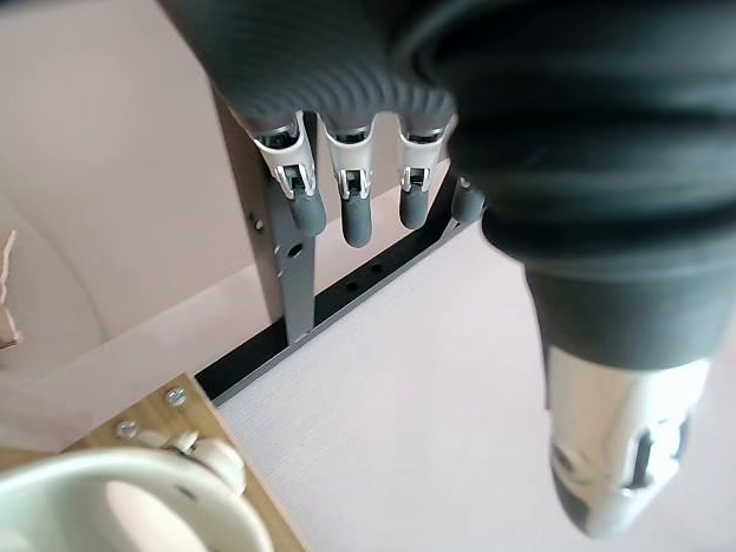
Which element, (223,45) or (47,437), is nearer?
(223,45)

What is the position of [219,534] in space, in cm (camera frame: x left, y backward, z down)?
(5.3, -12.7, 9.3)

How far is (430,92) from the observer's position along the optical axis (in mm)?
69

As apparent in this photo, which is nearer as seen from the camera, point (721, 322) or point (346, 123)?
point (721, 322)

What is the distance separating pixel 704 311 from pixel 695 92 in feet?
0.097

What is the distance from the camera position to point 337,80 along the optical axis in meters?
0.069

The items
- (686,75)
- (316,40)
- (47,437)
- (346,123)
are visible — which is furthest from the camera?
(47,437)

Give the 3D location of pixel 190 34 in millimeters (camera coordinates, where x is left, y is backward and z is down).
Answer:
(30, -62, -41)

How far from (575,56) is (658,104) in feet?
0.035

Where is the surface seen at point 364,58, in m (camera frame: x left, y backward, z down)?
(0.001, -0.062, -0.037)

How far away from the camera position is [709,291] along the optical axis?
0.048m

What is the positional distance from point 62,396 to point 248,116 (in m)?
0.215

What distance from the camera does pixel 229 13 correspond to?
5.8 cm

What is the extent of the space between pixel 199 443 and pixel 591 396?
9.7cm

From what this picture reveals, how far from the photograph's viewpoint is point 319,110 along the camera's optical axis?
7.9 centimetres

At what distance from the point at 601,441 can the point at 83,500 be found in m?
0.154

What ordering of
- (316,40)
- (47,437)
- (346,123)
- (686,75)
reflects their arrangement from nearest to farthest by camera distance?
(686,75) → (316,40) → (346,123) → (47,437)

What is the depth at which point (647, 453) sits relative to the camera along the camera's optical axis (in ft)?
0.203

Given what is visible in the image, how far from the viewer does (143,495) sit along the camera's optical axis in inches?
4.85

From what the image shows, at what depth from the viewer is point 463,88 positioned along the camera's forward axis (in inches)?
2.09

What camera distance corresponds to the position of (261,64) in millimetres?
66

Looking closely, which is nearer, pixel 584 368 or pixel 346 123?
pixel 584 368
